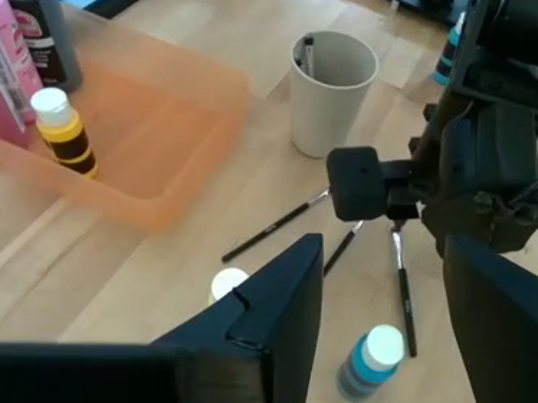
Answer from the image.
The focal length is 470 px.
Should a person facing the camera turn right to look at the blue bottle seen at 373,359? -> No
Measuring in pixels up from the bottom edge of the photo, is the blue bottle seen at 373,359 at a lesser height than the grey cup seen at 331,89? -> Yes
